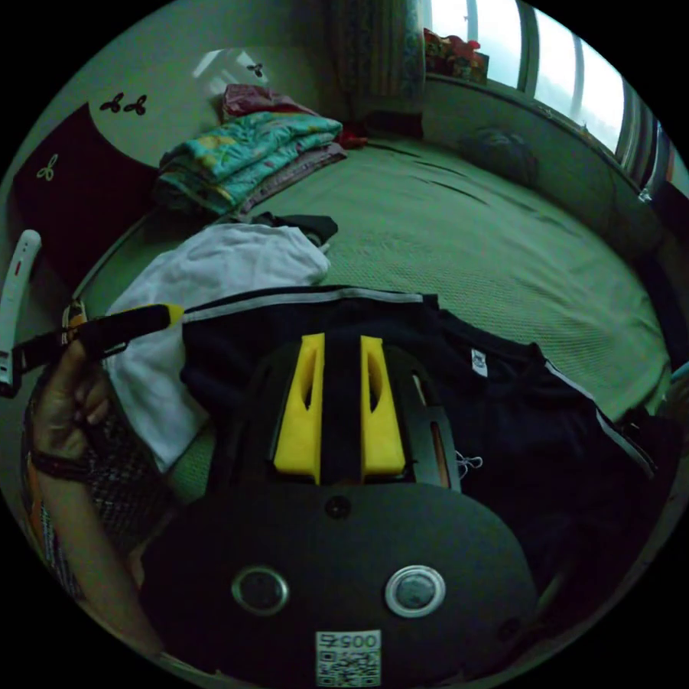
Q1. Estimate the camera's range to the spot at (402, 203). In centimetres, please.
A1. 45.4 centimetres.

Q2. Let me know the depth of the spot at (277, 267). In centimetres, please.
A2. 27.8 centimetres.

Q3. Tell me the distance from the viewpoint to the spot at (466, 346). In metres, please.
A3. 0.261 metres.

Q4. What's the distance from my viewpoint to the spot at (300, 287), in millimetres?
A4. 274 millimetres.

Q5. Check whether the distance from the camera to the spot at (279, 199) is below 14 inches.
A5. No.

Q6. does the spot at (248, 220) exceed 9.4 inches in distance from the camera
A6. Yes.

